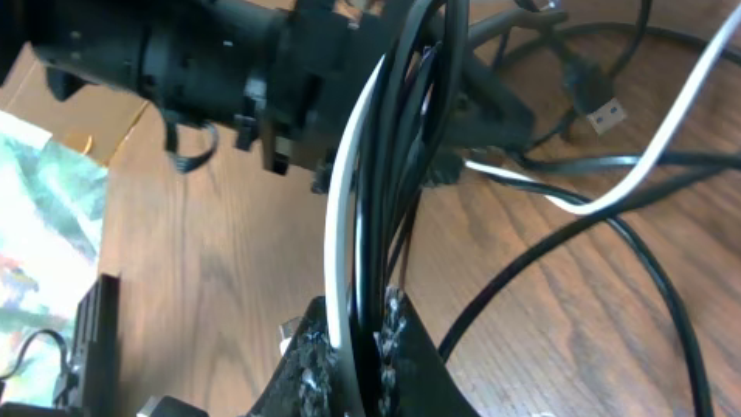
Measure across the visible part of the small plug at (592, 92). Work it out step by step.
True span: about 2.1 cm
Opposite edges: (572, 103), (611, 83)
Span in pixels = sqrt((611 - 572)^2 + (103 - 83)^2) = 44 px
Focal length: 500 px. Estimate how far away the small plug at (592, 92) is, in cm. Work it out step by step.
Distance = focal length * true span / span in pixels = 500 * 2.1 / 44 = 23.9 cm
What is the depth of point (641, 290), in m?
0.20
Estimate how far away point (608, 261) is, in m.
0.21
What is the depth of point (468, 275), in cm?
26.2
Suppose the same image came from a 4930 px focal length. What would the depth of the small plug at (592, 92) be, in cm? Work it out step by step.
Distance = focal length * true span / span in pixels = 4930 * 2.1 / 44 = 235.3 cm
